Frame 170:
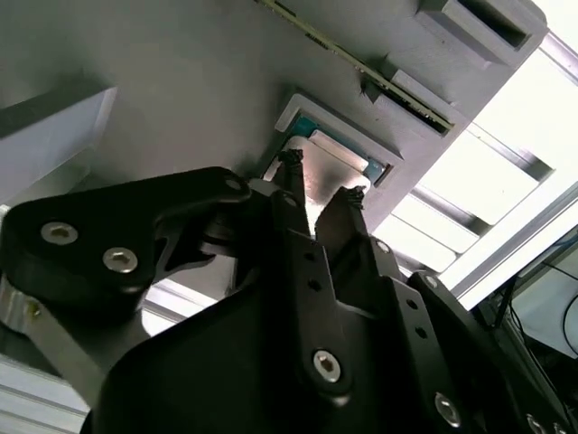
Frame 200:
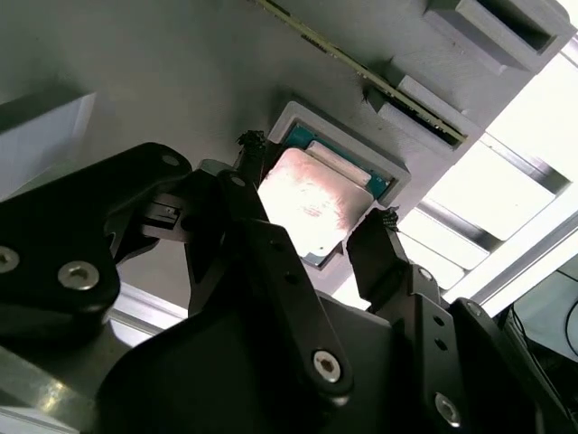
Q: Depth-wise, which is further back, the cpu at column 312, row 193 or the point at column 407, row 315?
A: cpu at column 312, row 193
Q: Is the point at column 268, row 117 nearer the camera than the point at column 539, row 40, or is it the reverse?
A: point at column 539, row 40
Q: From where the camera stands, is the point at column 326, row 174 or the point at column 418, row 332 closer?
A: point at column 418, row 332
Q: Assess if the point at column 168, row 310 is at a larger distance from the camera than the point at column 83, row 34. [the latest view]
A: Yes.
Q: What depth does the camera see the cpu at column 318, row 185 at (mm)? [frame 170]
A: 162
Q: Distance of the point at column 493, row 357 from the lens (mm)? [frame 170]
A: 89
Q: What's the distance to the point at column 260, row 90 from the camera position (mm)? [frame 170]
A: 155
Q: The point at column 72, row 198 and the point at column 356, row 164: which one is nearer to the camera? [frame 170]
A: point at column 72, row 198
